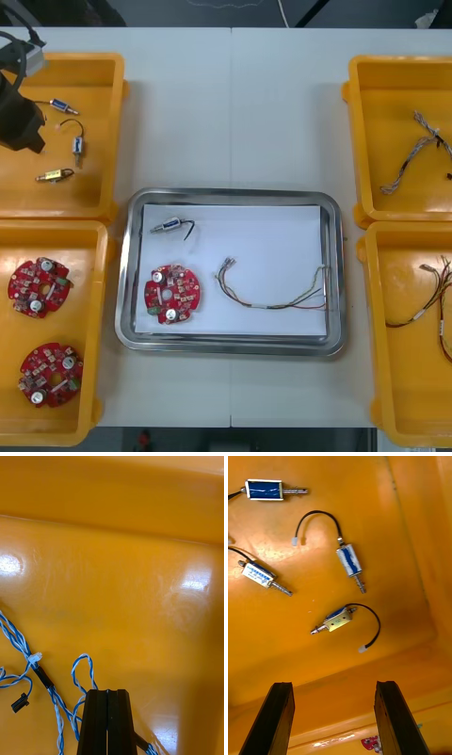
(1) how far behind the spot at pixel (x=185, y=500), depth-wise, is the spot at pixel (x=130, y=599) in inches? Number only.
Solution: 2.0
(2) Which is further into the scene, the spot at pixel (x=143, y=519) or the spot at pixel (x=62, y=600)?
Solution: spot at pixel (x=62, y=600)
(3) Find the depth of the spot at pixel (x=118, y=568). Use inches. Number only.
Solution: 5.2
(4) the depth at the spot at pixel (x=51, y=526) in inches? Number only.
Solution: 5.0
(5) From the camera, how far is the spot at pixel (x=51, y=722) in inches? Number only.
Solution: 5.5
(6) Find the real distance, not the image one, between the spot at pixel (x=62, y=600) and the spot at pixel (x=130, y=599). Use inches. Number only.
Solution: 1.9
